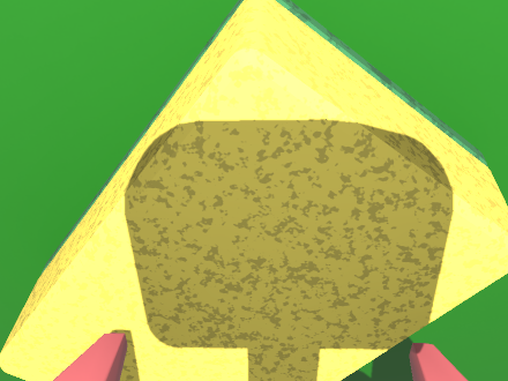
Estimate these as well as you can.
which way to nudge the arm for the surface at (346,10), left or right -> Right
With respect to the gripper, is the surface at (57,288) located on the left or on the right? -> Left
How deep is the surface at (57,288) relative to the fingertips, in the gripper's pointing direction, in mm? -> About 5 mm
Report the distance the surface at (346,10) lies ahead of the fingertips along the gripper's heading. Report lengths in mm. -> About 38 mm
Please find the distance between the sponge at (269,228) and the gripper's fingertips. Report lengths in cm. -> About 3.3 cm
